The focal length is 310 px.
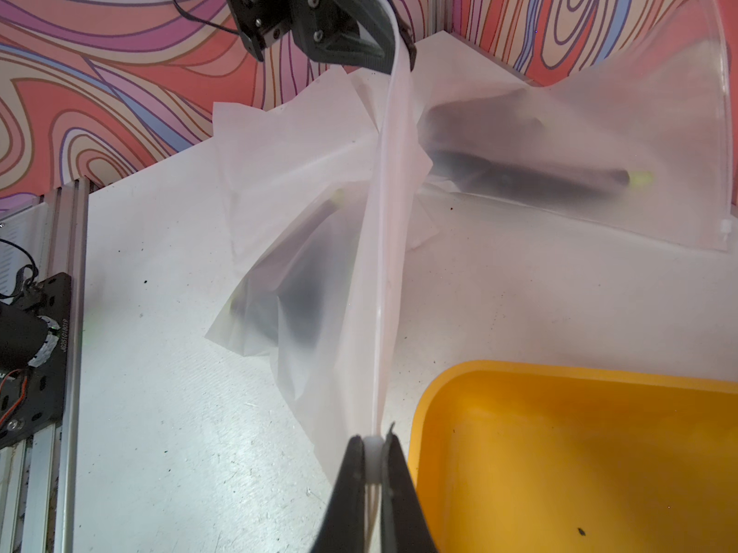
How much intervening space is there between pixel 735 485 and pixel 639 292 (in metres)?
0.149

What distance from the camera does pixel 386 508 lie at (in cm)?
6.8

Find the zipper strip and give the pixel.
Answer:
(384, 286)

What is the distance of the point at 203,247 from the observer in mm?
425

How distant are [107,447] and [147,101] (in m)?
0.488

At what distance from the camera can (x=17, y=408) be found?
339 millimetres

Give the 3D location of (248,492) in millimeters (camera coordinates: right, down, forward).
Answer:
(-104, 175, 272)

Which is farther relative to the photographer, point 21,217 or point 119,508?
point 21,217

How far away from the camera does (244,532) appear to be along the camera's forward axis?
25.9cm

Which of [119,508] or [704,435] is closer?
[704,435]

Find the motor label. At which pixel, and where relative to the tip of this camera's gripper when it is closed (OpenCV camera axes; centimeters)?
[63, 335], offset (-37.0, 1.6, 28.8)

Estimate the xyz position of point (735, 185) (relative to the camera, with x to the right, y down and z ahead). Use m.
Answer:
(0.409, -0.095, 0.334)

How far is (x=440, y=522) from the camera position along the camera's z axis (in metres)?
0.235

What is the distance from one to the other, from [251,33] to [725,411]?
1.324ft

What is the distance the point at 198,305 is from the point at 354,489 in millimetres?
367

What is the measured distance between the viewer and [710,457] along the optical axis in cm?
22.7

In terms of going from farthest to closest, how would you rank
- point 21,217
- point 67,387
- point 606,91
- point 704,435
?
point 21,217, point 606,91, point 67,387, point 704,435

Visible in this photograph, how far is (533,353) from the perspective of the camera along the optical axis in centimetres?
28.5

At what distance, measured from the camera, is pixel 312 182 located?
451 mm
